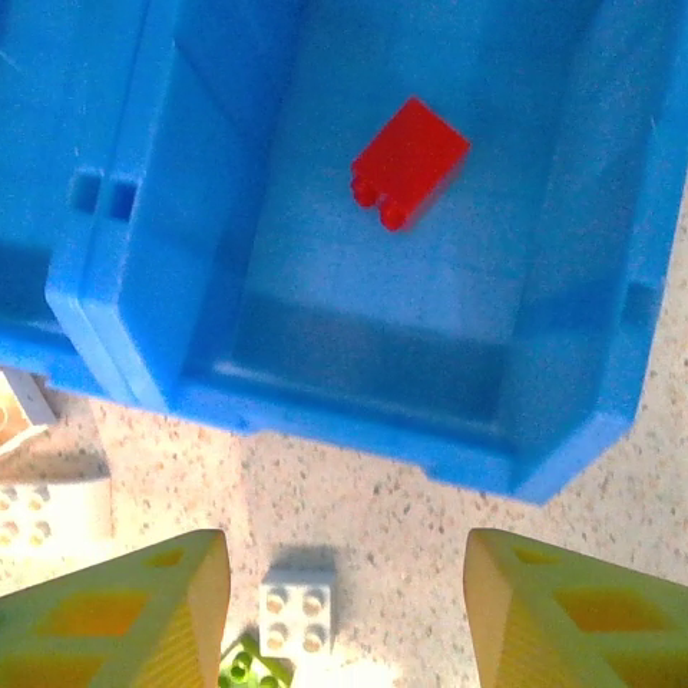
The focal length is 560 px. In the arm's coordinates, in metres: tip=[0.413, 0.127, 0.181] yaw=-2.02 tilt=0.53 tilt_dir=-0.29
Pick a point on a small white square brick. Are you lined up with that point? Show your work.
Small white square brick: pixel (300, 609)
Where the gripper would land: (373, 463)
Error right in the picture: about -0.034 m
Error up in the picture: about -0.067 m
Picture right, in the arm's axes = (cos(yaw), sin(yaw)) = (cos(-2.02), sin(-2.02)) = (-0.434, -0.901)
Picture up, in the arm's axes = (-sin(yaw), cos(yaw)) = (0.901, -0.434)
Move = error right * picture right + error up * picture up = -0.034 * (-0.434, -0.901) + (-0.067) * (0.901, -0.434) = (-0.046, 0.060) m
Target = tip + move = (0.413, 0.127) + (-0.046, 0.060) = (0.367, 0.187) m
Distance to move = sqrt((-0.046)^2 + 0.060^2) = 0.076 m
Lined up (within 0.02 m)? 0.076 >= 0.02, so no
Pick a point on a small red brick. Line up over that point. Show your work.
Small red brick: pixel (407, 161)
Where the gripper would land: (373, 463)
Error right in the picture: about 0.014 m
Error up in the picture: about 0.119 m
Picture right, in the arm's axes = (cos(yaw), sin(yaw)) = (cos(-2.02), sin(-2.02)) = (-0.434, -0.901)
Picture up, in the arm's axes = (-sin(yaw), cos(yaw)) = (0.901, -0.434)
Move = error right * picture right + error up * picture up = 0.014 * (-0.434, -0.901) + 0.119 * (0.901, -0.434) = (0.101, -0.064) m
Target = tip + move = (0.413, 0.127) + (0.101, -0.064) = (0.514, 0.063) m
Distance to move = sqrt(0.101^2 + (-0.064)^2) = 0.120 m
Lined up before the move (within 0.02 m)? 0.120 >= 0.02, so no
